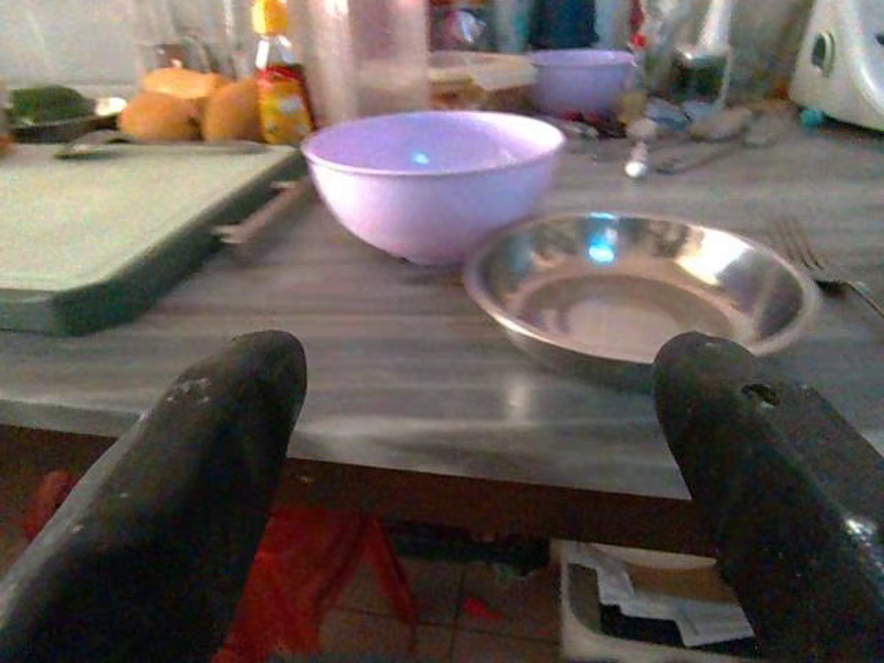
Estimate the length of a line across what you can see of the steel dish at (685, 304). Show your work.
Real size ≈ 14.1 cm
Opposite edges: (469, 294), (816, 311)
Apparent size = √((816 - 469)² + (311 - 294)²) = 347 px
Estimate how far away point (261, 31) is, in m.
0.492
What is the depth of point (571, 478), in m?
0.198
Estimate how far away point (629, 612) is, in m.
0.624
